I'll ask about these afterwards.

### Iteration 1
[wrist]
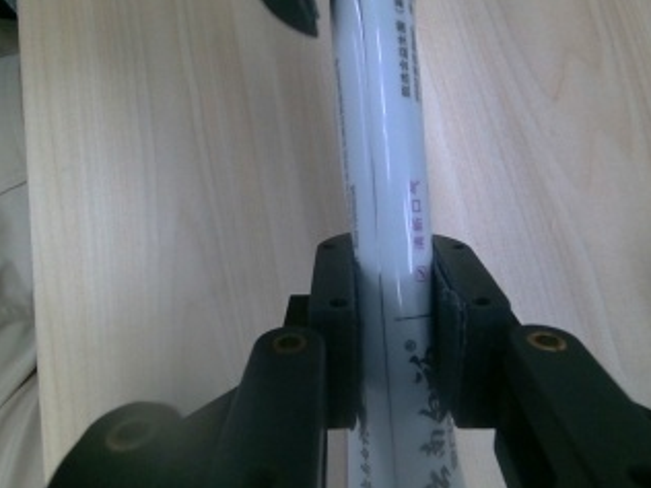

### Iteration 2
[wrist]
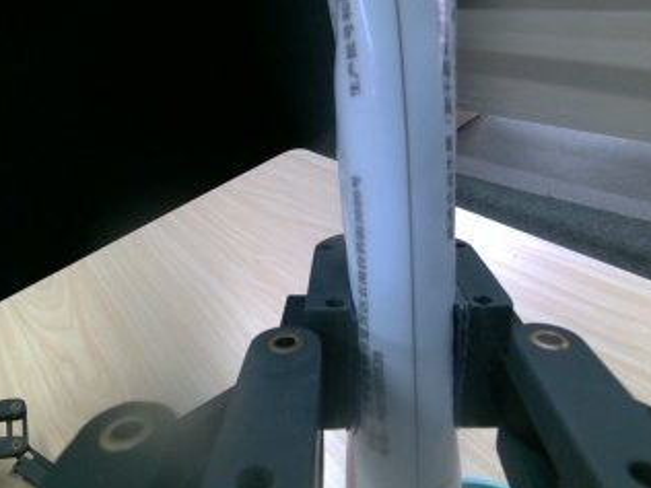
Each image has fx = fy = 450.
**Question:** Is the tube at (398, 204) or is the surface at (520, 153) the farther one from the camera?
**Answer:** The surface at (520, 153).

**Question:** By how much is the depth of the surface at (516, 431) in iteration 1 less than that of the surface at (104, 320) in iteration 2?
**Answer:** 366 millimetres.

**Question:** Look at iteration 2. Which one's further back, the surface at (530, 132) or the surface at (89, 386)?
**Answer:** The surface at (530, 132).

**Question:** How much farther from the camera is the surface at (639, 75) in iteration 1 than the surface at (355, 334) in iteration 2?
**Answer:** 100 millimetres.

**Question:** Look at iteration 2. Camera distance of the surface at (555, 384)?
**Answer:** 60 millimetres.

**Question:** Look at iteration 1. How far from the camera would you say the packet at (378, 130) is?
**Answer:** 75 millimetres.

